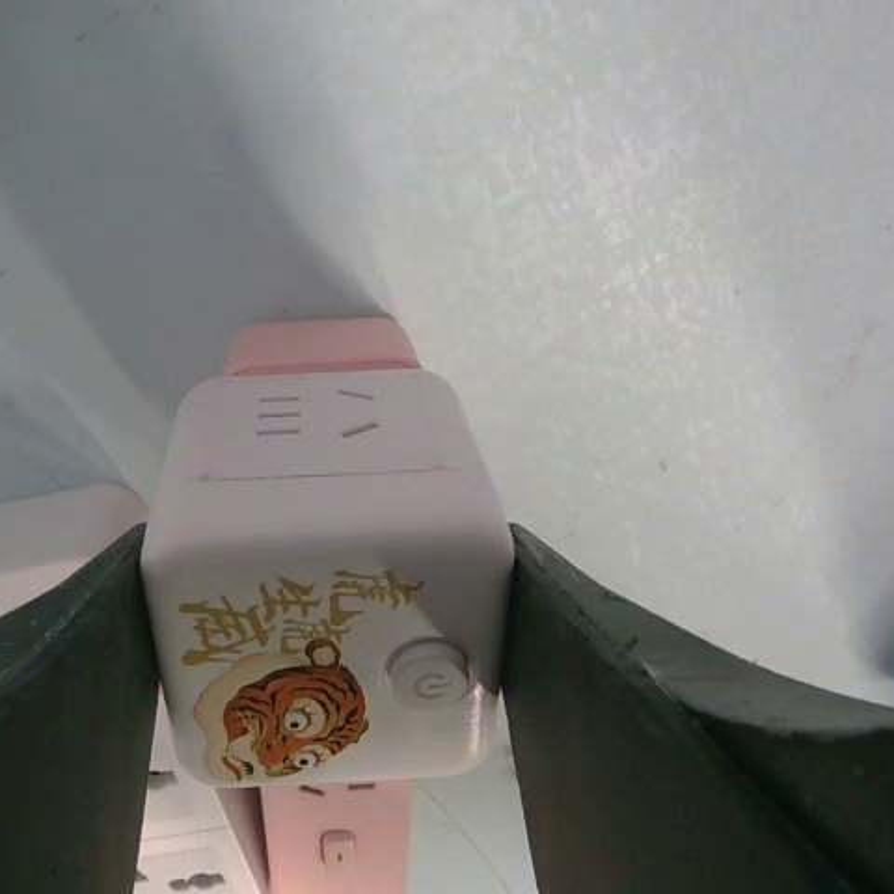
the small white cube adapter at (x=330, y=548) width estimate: 5.4 cm
